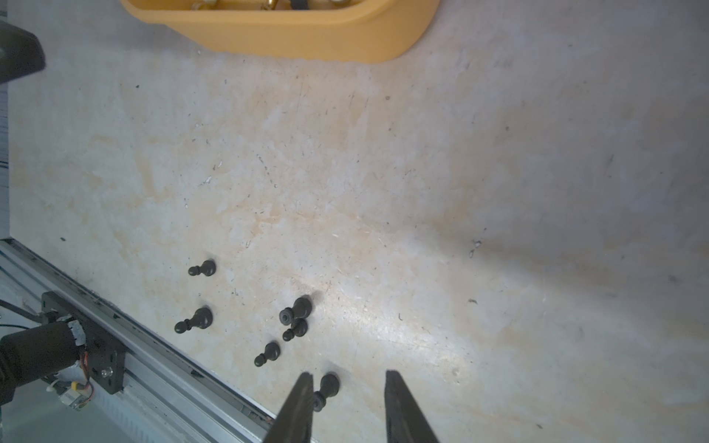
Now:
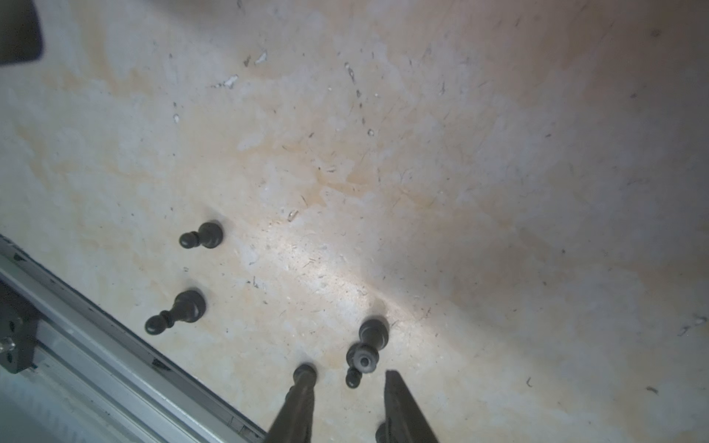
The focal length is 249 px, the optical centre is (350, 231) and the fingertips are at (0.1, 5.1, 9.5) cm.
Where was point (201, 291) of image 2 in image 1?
[209, 307]
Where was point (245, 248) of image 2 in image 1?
[227, 271]
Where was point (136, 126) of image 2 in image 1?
[168, 215]
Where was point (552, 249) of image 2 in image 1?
[381, 223]
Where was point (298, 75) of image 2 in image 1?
[238, 167]
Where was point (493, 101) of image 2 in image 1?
[327, 152]
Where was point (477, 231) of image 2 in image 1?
[341, 225]
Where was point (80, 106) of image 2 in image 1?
[142, 213]
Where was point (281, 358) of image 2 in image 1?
[258, 341]
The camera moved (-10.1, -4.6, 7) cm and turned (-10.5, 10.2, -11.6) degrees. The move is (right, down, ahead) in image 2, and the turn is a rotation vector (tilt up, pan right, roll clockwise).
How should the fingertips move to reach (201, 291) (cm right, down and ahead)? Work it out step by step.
Match in image 1: (209, 307)
Lens distortion: small
Without the rotation = (209, 307) rotated by (10.5, -10.2, 11.6) degrees = (139, 229)
Disparity in x = 139 - 201 = -62 px
Pixels from centre = 139 - 350 = -211 px
Depth = (focal length * move right - pixels from centre * move ahead) / disparity = (249 * (-10.1) - (-211) * 7) / (-62) = (-2514.9 - (-1477)) / (-62) = -1037.9 / (-62) = 16.7 cm
Right of the camera ~ -10.1 cm
Down from the camera ~ 3.8 cm
From the fingertips = (right, down, depth) - fingertips = (-10.1, 3.8, 16.7) - (0.1, 5.1, 9.5) = (-10.2, -1.3, 7.2) cm
Between the fingers? no
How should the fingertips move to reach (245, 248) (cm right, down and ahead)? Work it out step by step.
Match in image 1: (227, 271)
Lens distortion: small
Without the rotation = (227, 271) rotated by (10.5, -10.2, 11.6) degrees = (165, 194)
Disparity in x = 165 - 245 = -80 px
Pixels from centre = 165 - 350 = -185 px
Depth = (focal length * move right - pixels from centre * move ahead) / disparity = (249 * (-10.1) - (-185) * 7) / (-80) = (-2514.9 - (-1295)) / (-80) = -1219.9 / (-80) = 15.2 cm
Right of the camera = (x - centre x) * depth / focal length = (245 - 350) * 15.2 / 249 = -6.4 cm
Down from the camera = (y - centre y) * depth / focal length = (248 - 231) * 15.2 / 249 = 1.0 cm
From the fingertips = (right, down, depth) - fingertips = (-6.4, 1.0, 15.2) - (0.1, 5.1, 9.5) = (-6.5, -4.1, 5.7) cm
Between the fingers? no
